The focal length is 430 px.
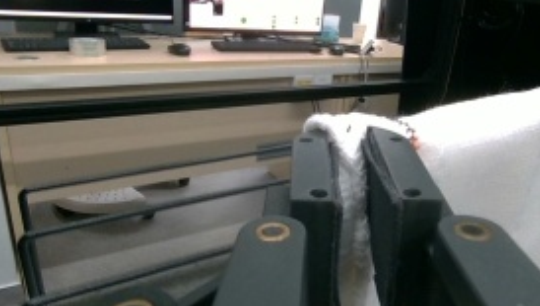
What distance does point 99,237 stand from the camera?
174.0 centimetres

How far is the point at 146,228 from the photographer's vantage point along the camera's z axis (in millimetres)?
1820

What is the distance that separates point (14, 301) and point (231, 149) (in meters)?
0.82

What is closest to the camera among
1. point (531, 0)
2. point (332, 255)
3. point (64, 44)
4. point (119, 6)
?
point (332, 255)

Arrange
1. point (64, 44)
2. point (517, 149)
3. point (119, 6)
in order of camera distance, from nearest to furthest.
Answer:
point (517, 149), point (64, 44), point (119, 6)

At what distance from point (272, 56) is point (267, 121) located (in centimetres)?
24.9

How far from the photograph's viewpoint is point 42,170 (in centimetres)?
132.6

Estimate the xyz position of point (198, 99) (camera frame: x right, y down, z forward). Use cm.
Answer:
(-17.9, -13.5, 109.7)

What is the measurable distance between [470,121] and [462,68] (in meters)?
1.50

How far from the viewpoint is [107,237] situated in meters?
1.74

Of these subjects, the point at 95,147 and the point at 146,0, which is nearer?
the point at 95,147

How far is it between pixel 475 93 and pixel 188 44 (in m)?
1.11

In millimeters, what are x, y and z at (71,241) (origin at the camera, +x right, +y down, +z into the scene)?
(-757, 340, 1716)

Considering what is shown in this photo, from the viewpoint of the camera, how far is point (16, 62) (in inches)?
47.80

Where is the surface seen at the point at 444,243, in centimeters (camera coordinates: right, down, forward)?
(2.7, 1.4, 6.5)

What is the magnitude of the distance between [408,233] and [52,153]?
1.41 m

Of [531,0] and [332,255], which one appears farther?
[531,0]

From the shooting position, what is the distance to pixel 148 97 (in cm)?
104.8

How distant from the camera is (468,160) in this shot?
123mm

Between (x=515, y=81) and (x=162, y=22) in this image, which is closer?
(x=515, y=81)

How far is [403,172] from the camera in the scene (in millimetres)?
82

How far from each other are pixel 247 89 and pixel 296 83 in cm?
44.1

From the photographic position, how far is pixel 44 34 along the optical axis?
158.1 cm
